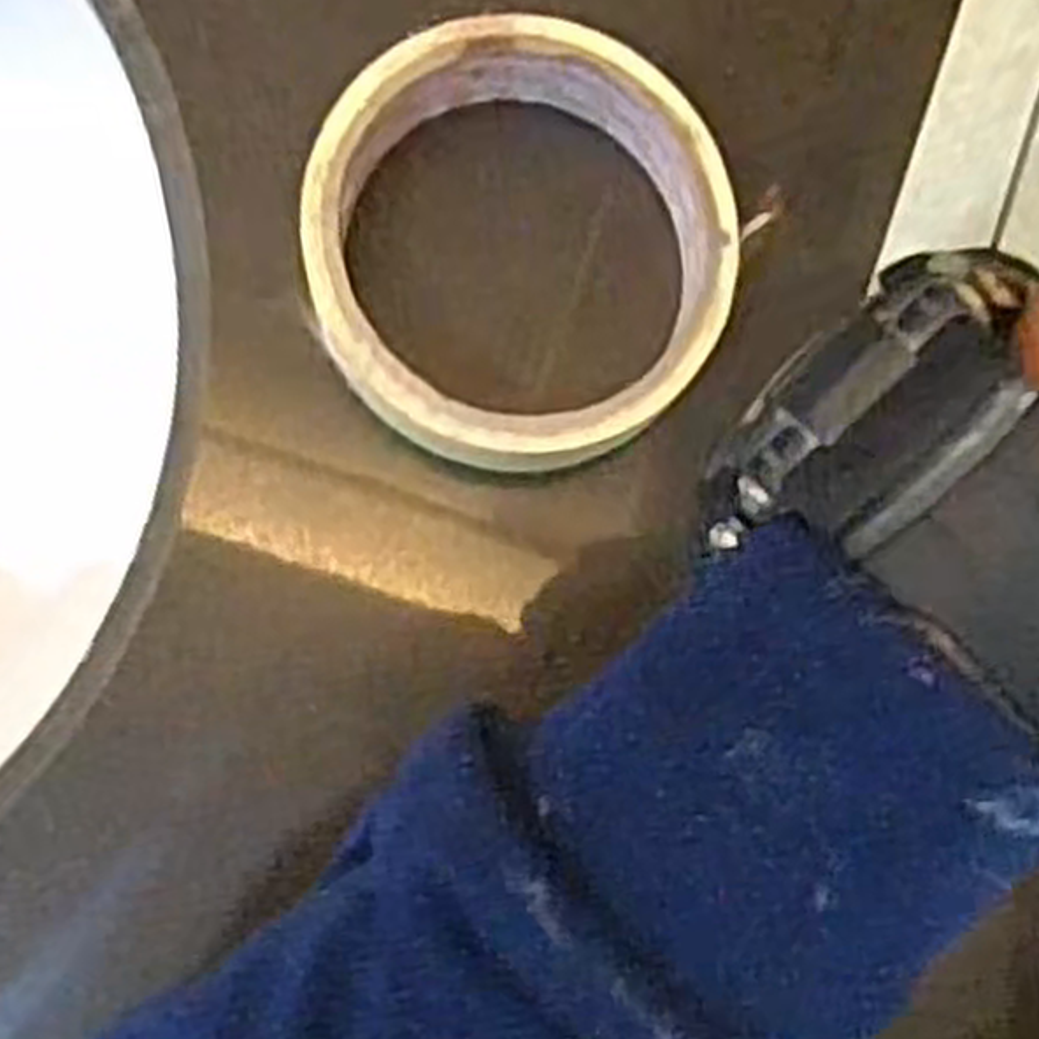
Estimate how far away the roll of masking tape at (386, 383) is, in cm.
29.7
